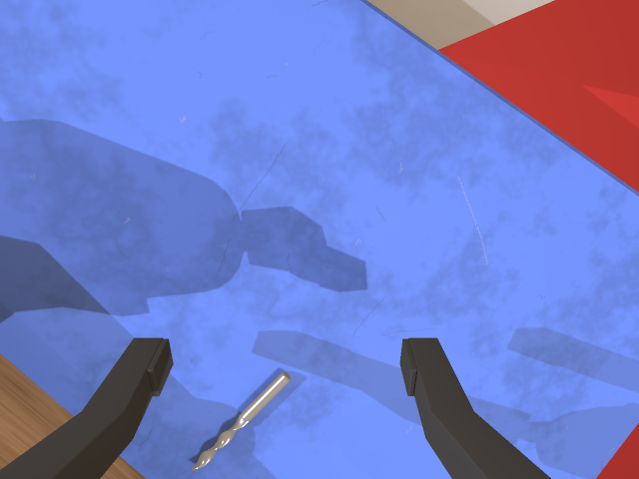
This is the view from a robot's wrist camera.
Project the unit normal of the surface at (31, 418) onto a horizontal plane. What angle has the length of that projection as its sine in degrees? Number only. 90
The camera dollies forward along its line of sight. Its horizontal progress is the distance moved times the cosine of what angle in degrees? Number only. 73
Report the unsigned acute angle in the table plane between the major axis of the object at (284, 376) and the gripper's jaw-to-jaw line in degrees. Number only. 46
